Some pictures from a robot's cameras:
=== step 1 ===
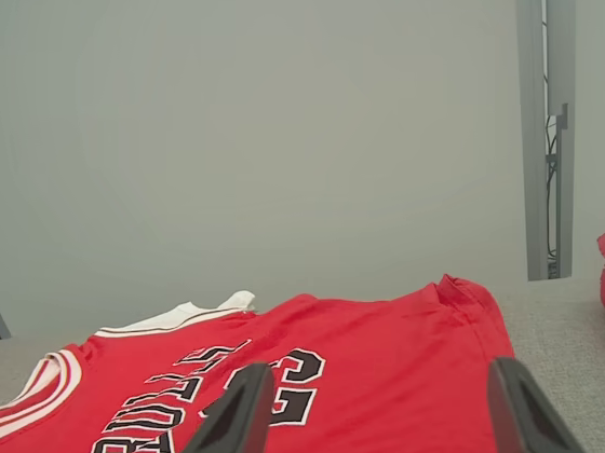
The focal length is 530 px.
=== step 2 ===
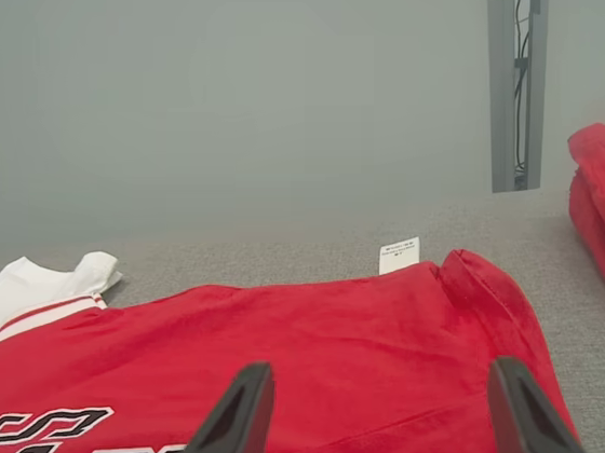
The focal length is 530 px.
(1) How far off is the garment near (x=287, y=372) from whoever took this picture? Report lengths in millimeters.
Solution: Around 271 mm.
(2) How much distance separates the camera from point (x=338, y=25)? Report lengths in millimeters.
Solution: That's 716 mm.
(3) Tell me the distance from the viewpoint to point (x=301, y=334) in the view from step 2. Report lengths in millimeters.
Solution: Around 297 mm.
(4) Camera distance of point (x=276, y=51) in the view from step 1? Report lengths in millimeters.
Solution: Roughly 813 mm.
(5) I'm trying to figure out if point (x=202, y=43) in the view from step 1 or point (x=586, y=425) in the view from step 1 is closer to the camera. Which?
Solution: Should be point (x=586, y=425) in the view from step 1.
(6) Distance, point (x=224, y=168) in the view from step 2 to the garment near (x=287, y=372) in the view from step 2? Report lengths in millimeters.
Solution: roughly 572 mm
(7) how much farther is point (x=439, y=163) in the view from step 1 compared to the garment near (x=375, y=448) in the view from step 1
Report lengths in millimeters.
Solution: Around 499 mm deeper.
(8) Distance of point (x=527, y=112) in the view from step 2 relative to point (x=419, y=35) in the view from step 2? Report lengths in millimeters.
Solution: Best guess: 174 mm.
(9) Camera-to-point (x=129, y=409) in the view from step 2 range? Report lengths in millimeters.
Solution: Around 271 mm.
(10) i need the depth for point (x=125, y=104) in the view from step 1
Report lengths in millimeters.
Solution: 881 mm from the camera.
